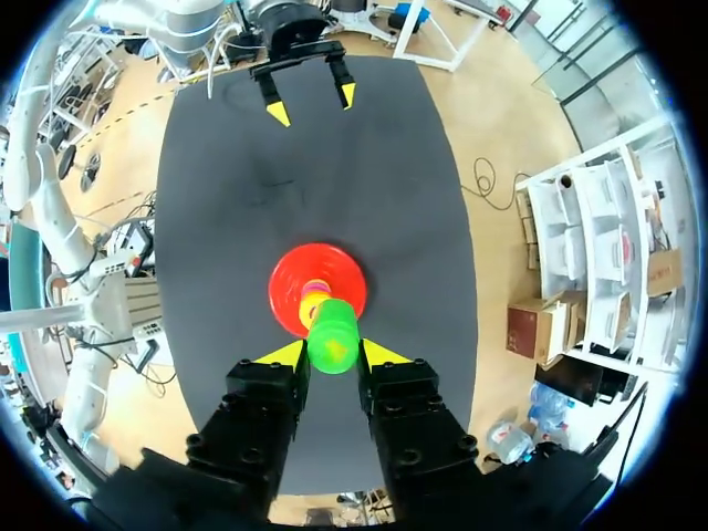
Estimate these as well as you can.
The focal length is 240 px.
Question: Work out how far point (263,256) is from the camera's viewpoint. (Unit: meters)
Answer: ~0.412 meters.

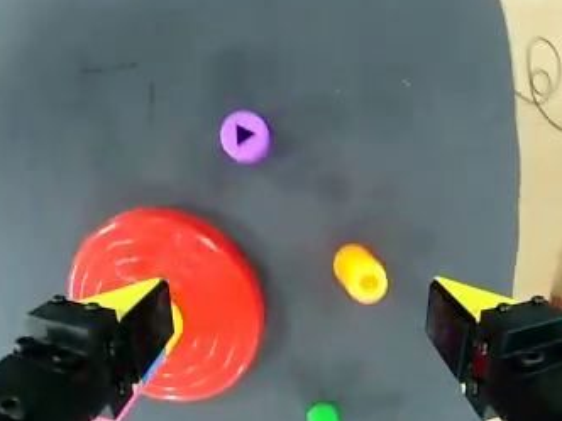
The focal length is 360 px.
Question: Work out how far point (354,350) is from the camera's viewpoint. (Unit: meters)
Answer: ~0.299 meters.

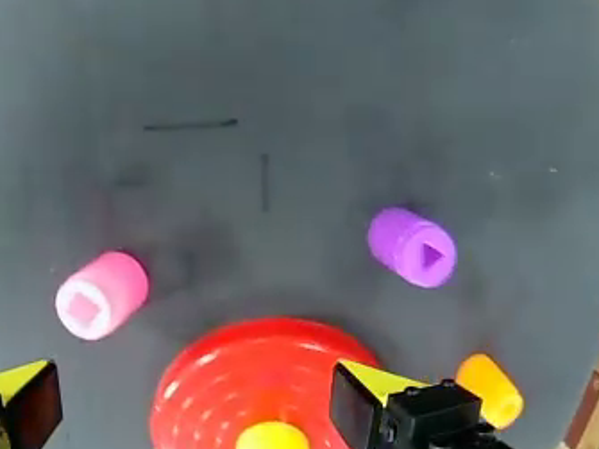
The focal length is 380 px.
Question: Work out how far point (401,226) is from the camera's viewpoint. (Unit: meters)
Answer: ~0.197 meters.

